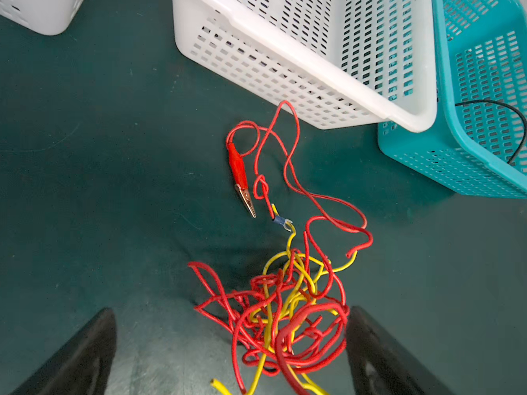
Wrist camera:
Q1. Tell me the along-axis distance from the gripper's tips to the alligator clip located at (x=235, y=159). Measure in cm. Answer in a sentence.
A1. For the fingertips to be even with the alligator clip, the arm must advance 16.7 centimetres.

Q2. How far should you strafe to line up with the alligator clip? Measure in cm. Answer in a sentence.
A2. In the left-right direction, the alligator clip is displaced from the claw by 0.8 centimetres to the right.

